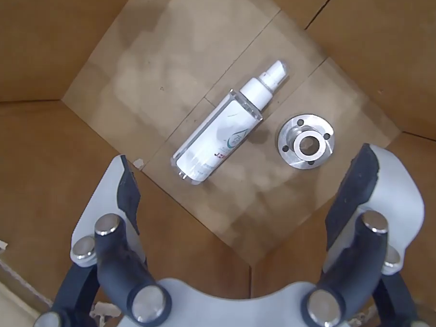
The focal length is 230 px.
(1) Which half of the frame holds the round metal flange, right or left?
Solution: right
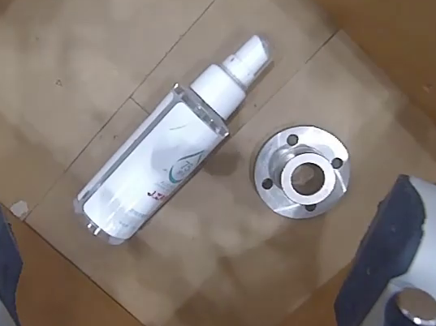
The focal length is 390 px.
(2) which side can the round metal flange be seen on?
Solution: right
